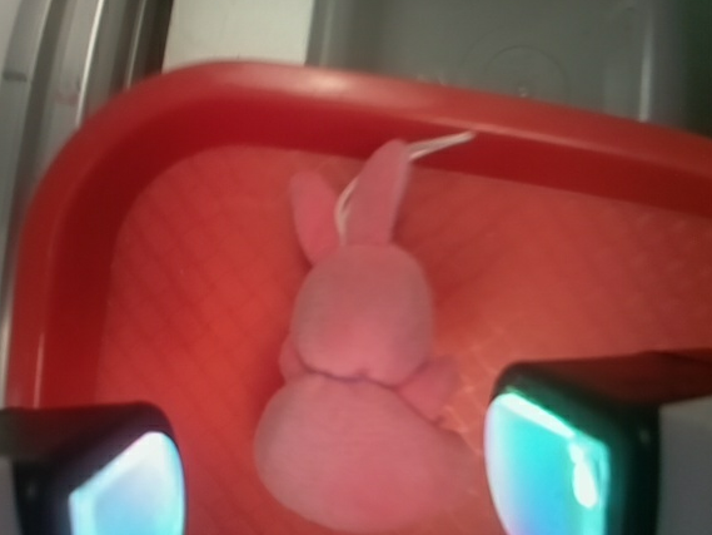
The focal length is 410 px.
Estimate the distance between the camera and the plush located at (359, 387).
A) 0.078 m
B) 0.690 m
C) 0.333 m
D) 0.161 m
A

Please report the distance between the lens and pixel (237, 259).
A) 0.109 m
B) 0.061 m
A

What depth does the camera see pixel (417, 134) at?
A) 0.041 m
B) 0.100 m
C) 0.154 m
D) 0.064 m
B

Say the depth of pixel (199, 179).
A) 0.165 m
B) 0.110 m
B

